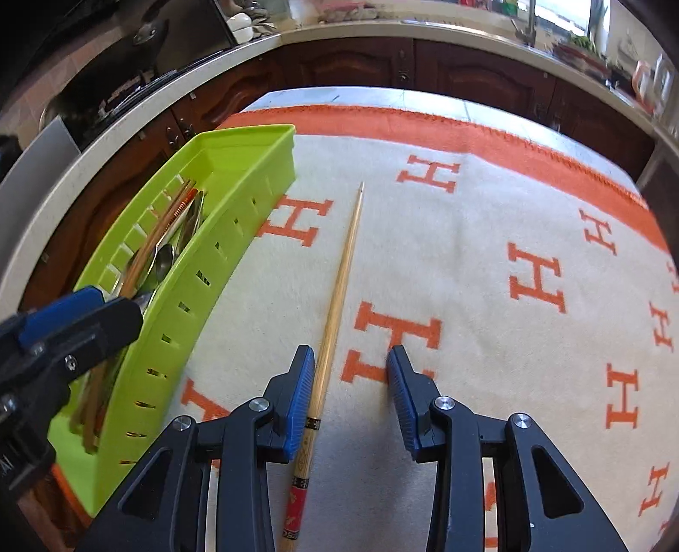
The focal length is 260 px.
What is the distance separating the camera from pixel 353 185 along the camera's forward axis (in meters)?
0.205

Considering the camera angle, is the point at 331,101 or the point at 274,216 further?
the point at 331,101

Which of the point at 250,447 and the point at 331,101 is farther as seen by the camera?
the point at 331,101

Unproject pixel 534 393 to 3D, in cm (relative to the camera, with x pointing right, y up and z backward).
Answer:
(10.8, -6.4, -10.5)

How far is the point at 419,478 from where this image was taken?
0.309 ft

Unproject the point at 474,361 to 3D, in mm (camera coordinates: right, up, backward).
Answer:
(71, -45, -121)

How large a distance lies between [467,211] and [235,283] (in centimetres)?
17.3

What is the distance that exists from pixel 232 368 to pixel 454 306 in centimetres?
13.1

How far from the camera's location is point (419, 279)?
5.89 inches

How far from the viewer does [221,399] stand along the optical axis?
0.418 ft

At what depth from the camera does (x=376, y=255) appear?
0.541 feet

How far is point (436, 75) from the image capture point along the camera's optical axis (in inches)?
20.11

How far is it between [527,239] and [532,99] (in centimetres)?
66.7

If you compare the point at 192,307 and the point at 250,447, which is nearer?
the point at 250,447

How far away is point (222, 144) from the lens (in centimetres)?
22.2

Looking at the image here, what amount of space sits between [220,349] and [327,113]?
0.985 ft

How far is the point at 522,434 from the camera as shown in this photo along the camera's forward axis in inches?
2.07
